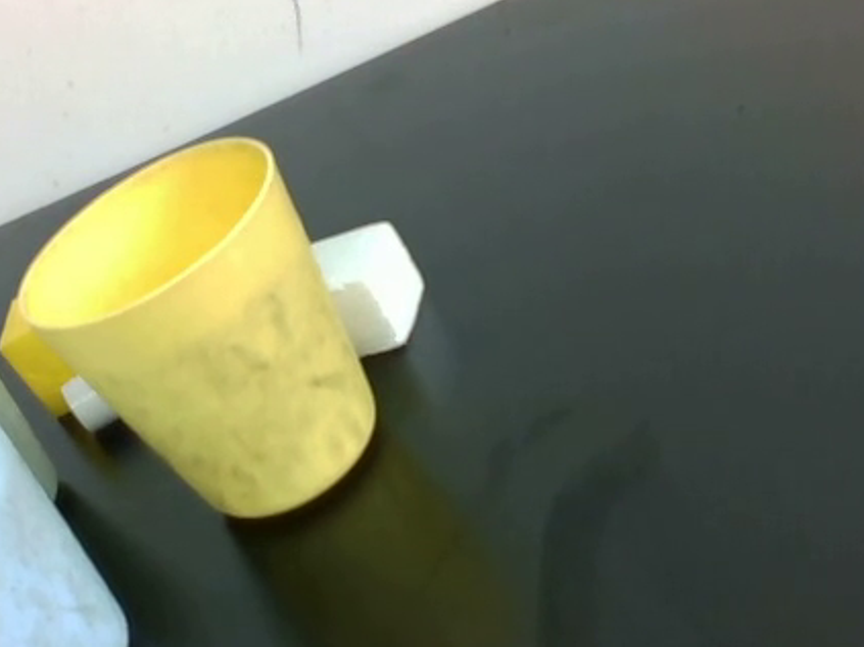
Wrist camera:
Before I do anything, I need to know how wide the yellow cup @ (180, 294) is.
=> A gripper closing on the yellow cup @ (180, 294) needs an opening of about 6.6 cm.
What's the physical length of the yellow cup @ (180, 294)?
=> At its longest, the yellow cup @ (180, 294) measures roughly 10.6 cm.
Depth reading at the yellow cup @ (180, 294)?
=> Relative to the camera, the yellow cup @ (180, 294) sits at a depth of 29.9 cm.
